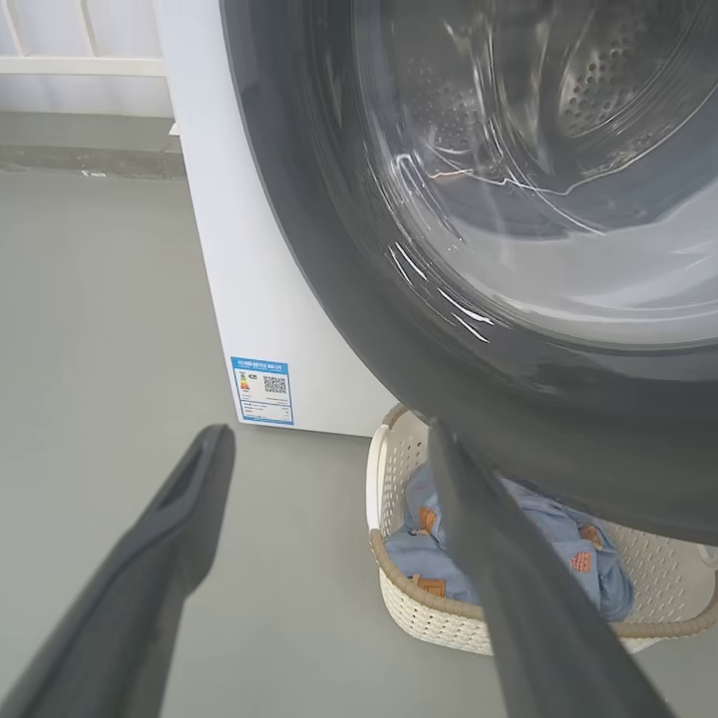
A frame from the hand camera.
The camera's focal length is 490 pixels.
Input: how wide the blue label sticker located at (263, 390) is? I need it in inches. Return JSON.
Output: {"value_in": 2.5}
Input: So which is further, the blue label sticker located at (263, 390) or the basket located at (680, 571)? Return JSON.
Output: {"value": "blue label sticker"}
